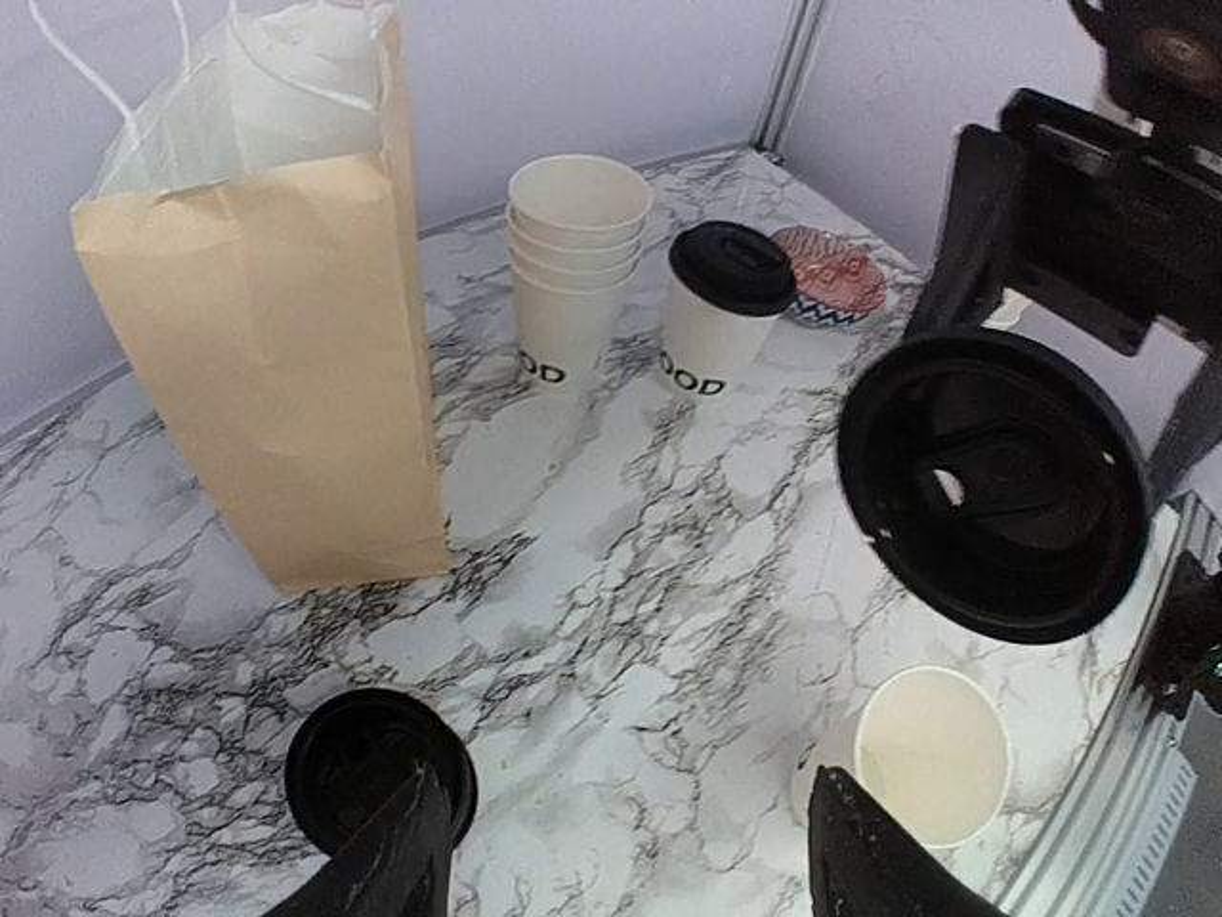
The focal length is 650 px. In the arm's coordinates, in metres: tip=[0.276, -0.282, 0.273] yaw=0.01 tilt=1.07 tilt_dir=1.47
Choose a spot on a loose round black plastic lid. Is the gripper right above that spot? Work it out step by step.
Loose round black plastic lid: pixel (993, 478)
Going straight down, the gripper lands at: (535, 857)
Offset right in the picture: about 0.098 m
Offset up in the picture: about 0.074 m
Picture right, in the arm's axes = (cos(yaw), sin(yaw)) = (cos(0.01), sin(0.01)) = (1.000, 0.010)
Picture up, in the arm's axes = (-sin(yaw), cos(yaw)) = (-0.010, 1.000)
Move = offset right * picture right + offset up * picture up = 0.098 * (1.000, 0.010) + 0.074 * (-0.010, 1.000) = (0.097, 0.075) m
Goal = tip + move = (0.276, -0.282) + (0.097, 0.075) = (0.373, -0.207) m
Length of the move = sqrt(0.097^2 + 0.075^2) = 0.123 m
Lined up (within 0.02 m)? 0.123 >= 0.02, so no
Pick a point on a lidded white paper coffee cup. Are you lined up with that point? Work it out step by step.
Lidded white paper coffee cup: pixel (722, 306)
Going straight down, the gripper lands at: (535, 857)
Offset right in the picture: about 0.090 m
Offset up in the picture: about 0.304 m
Picture right, in the arm's axes = (cos(yaw), sin(yaw)) = (cos(0.01), sin(0.01)) = (1.000, 0.010)
Picture up, in the arm's axes = (-sin(yaw), cos(yaw)) = (-0.010, 1.000)
Move = offset right * picture right + offset up * picture up = 0.090 * (1.000, 0.010) + 0.304 * (-0.010, 1.000) = (0.087, 0.305) m
Goal = tip + move = (0.276, -0.282) + (0.087, 0.305) = (0.363, 0.023) m
Length of the move = sqrt(0.087^2 + 0.305^2) = 0.317 m
Lined up (within 0.02 m)? 0.317 >= 0.02, so no
